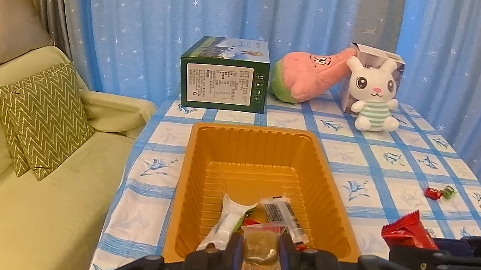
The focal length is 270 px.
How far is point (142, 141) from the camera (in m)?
0.486
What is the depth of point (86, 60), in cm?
103.1
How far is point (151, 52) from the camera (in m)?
0.996
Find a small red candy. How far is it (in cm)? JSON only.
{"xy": [434, 194], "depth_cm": 46.0}
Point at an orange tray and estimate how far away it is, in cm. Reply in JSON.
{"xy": [252, 163], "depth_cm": 47.7}
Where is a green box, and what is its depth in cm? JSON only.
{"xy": [222, 72], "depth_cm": 56.4}
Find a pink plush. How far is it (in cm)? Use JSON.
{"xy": [302, 75], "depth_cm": 62.9}
